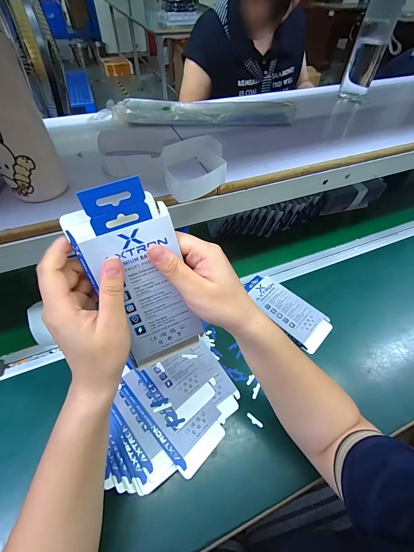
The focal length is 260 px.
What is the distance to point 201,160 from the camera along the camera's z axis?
38.3 centimetres

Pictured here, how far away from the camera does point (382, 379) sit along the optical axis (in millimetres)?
437

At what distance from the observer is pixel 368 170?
17.62 inches

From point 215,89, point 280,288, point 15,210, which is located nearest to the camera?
point 15,210

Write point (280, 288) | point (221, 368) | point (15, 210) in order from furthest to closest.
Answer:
point (280, 288), point (221, 368), point (15, 210)

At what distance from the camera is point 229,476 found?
34.7cm

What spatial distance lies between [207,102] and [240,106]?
6.3cm

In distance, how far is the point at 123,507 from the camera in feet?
1.011

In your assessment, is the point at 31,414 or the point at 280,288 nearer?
the point at 31,414

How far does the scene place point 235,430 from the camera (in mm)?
378

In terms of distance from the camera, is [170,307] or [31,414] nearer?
[170,307]

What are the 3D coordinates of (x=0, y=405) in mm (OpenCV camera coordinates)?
(-308, 193, 387)

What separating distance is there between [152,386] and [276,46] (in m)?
1.049

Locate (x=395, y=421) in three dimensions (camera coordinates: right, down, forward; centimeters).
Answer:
(29.0, 22.4, 39.8)

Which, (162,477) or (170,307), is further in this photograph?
(162,477)

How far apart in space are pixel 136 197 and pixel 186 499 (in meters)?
0.370

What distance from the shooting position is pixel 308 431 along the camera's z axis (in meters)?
0.300

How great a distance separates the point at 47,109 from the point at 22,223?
76.1 cm

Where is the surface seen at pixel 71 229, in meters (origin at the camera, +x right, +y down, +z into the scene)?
(-0.107, -0.037, 0.204)

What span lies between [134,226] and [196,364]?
27.2cm

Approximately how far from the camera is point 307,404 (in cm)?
27.9

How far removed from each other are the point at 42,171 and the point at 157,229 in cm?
17.5

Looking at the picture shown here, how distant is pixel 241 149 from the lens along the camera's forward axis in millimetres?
723
